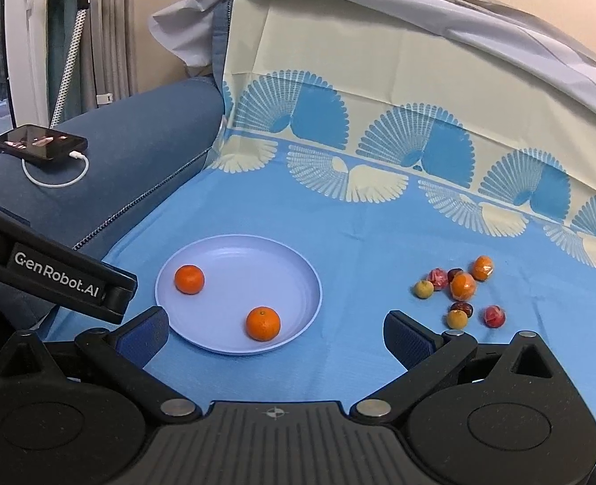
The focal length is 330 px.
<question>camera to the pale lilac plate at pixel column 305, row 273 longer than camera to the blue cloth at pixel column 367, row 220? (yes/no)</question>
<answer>no</answer>
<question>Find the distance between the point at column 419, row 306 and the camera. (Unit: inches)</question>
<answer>16.7</answer>
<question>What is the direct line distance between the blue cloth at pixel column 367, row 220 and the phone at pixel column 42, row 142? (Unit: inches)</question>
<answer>21.1</answer>
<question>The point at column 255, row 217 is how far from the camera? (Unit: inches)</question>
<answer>21.9</answer>
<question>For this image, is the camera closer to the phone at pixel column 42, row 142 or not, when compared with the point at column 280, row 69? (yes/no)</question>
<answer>yes</answer>
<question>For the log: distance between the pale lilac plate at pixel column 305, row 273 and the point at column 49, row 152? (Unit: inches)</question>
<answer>14.6</answer>
